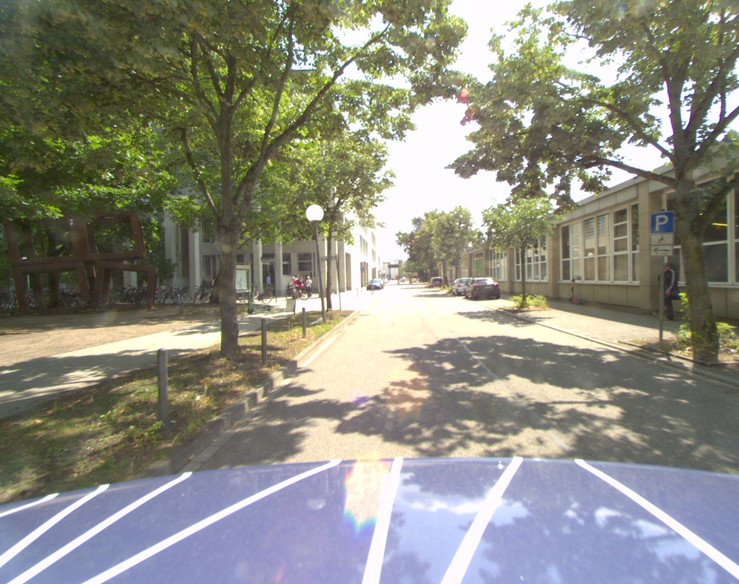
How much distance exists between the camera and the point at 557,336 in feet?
31.0

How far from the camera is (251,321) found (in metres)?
14.1

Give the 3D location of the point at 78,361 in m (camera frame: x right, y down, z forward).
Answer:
(-5.69, 1.37, 7.59)

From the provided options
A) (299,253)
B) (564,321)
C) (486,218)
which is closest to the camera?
(564,321)

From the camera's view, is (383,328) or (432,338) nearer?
(432,338)

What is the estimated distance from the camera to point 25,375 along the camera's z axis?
21.8ft

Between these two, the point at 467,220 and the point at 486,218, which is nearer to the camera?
the point at 486,218

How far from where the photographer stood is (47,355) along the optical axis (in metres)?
8.25

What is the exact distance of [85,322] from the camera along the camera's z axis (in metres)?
14.4

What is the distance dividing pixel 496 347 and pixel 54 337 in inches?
465

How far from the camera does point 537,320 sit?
12.6 m

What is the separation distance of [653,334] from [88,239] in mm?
23412

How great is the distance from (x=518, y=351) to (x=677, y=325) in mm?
6000

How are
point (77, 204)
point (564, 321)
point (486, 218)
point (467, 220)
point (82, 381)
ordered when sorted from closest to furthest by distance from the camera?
1. point (82, 381)
2. point (77, 204)
3. point (564, 321)
4. point (486, 218)
5. point (467, 220)

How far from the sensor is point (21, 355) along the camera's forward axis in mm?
8320

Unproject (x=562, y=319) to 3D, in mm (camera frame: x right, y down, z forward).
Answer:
(7120, 990, 12276)

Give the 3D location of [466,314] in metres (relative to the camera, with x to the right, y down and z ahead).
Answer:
(4.45, 0.99, 15.53)

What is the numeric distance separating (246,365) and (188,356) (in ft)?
5.90

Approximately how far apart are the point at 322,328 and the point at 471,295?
14859 mm

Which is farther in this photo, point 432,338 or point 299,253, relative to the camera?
point 299,253

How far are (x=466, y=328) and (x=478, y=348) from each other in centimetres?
309

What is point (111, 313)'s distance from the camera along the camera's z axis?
56.7ft

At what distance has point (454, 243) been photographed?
3043 centimetres
